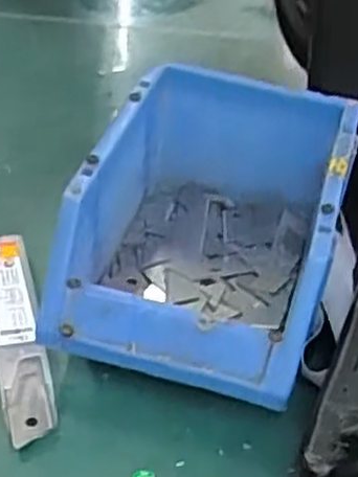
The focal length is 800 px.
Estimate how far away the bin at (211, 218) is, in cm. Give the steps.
Opposite edges: (238, 75), (154, 377)
Physical span ≈ 16.0 cm
Span in pixels = √((238 − 154)² + (377 − 75)²) = 313 px
Depth = focal length × physical span ÷ span in pixels = 800 × 16.0 ÷ 313 = 40.9 cm
